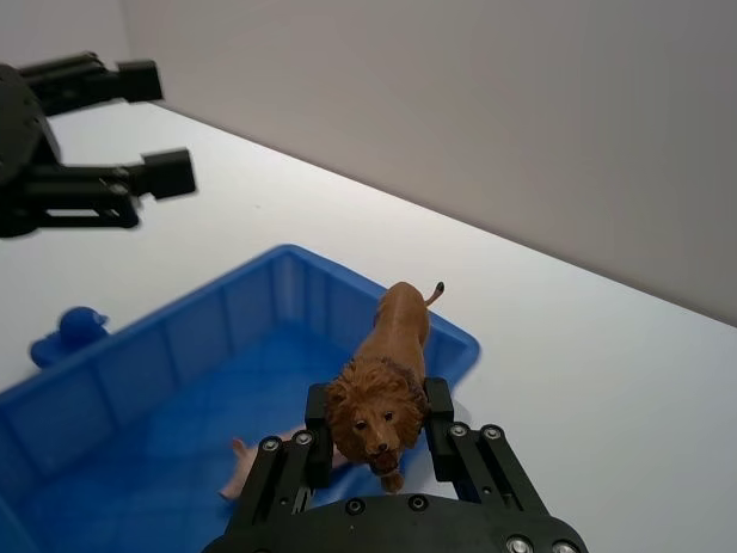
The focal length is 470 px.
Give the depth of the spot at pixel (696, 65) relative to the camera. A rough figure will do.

0.37 m.

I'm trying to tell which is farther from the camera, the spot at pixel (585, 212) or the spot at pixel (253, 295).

The spot at pixel (585, 212).

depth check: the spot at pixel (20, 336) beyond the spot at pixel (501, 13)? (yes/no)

No.

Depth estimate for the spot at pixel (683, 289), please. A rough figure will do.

0.45 m.

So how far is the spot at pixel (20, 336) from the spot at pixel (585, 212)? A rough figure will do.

0.52 m.

